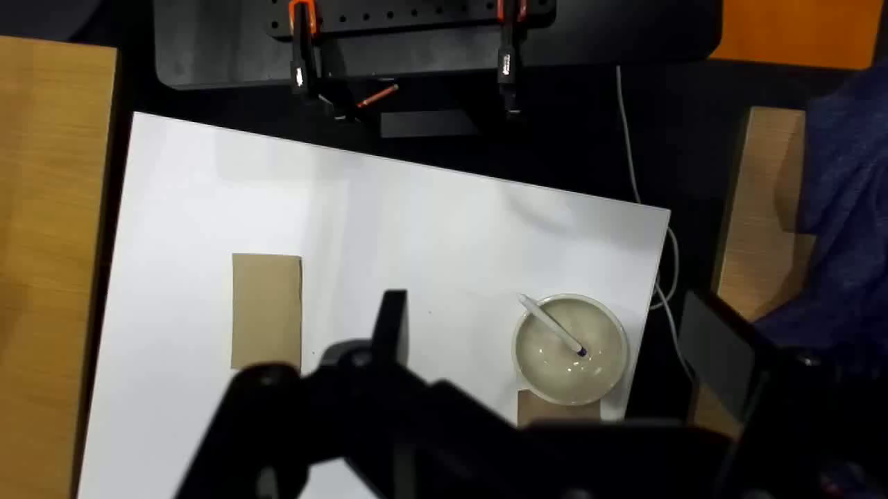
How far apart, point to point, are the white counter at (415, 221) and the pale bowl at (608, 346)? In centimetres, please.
Approximately 28.6 centimetres.

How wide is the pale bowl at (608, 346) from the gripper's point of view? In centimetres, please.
That'd be about 13.4 centimetres.

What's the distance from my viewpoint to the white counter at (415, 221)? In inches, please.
I'd say 26.3 inches.

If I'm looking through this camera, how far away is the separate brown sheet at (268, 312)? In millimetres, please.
700 millimetres, roughly.

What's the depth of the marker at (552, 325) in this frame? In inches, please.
Somewhere near 24.4 inches.

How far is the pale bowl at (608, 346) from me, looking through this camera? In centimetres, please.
Roughly 61.2 centimetres.

